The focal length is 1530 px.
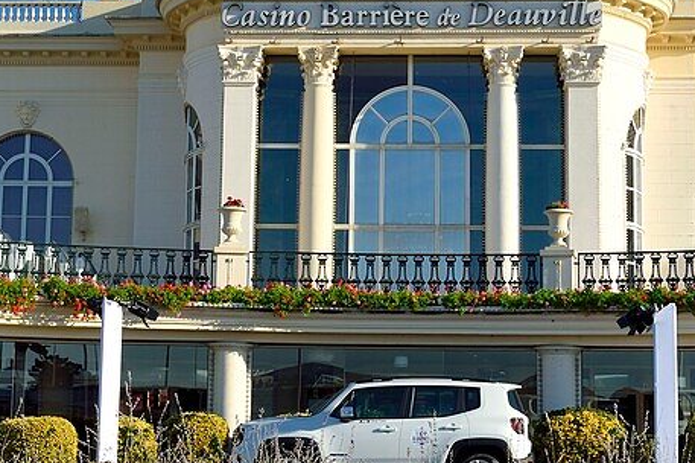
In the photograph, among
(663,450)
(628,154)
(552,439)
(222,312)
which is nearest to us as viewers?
(663,450)

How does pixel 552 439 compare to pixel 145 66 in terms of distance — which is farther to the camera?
pixel 145 66

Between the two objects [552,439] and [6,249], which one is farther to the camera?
[6,249]

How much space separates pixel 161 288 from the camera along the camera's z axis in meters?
25.0

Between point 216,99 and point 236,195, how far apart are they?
199 cm

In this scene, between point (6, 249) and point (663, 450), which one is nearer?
point (663, 450)

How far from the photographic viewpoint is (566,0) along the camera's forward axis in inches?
1132

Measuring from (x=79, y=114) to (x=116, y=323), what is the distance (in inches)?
561

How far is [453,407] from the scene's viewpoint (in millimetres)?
20985

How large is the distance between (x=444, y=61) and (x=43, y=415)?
33.5 feet

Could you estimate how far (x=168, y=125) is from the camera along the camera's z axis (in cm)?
3194

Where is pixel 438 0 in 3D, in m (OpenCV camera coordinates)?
(1.74, -4.40, 29.07)

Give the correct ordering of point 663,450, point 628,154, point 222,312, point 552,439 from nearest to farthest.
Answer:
point 663,450 < point 552,439 < point 222,312 < point 628,154

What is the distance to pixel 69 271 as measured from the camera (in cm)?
2643

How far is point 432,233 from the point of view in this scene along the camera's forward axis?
1146 inches

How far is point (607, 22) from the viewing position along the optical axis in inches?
1154

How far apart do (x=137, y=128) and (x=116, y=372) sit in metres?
14.0

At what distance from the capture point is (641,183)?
30586mm

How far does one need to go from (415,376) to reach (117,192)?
9.74m

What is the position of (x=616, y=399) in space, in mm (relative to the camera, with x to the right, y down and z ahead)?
(4454, 2778, 25301)

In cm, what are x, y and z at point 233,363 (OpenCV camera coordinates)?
(-189, 217, 2538)

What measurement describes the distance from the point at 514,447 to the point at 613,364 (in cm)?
523

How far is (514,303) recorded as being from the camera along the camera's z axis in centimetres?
2510
